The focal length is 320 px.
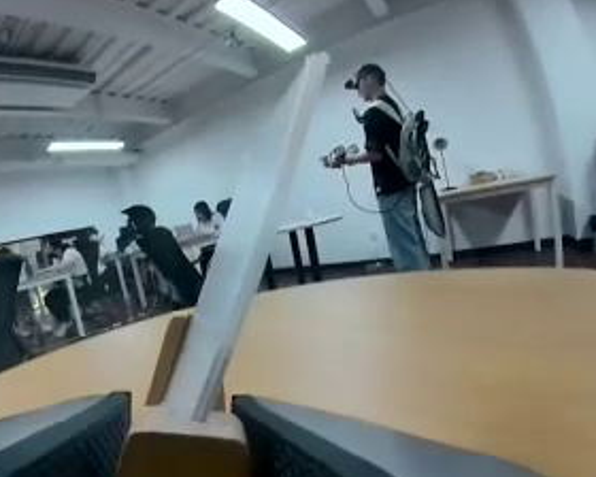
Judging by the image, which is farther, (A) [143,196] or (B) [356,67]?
(A) [143,196]

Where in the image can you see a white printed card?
[243,226]

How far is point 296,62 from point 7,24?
321.2 centimetres

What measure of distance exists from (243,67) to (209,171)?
1.666 meters

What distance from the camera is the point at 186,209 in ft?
16.730

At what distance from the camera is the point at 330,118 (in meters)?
3.875

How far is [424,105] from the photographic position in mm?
3423

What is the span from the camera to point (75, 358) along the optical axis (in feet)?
1.390

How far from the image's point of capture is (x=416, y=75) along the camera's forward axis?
338.7 centimetres

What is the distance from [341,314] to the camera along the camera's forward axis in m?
0.506

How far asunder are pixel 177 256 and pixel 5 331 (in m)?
1.079

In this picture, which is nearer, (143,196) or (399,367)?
(399,367)

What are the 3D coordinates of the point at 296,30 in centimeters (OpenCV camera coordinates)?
(8.9, -188.5, 272.9)

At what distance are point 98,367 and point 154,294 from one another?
4.116 metres

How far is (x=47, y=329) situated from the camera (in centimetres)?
317.4

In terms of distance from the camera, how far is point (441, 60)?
3240mm

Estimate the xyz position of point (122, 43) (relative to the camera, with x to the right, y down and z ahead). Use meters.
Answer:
(-1.727, -2.138, 2.760)

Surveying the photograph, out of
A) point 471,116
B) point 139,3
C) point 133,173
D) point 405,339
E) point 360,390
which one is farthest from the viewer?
point 133,173
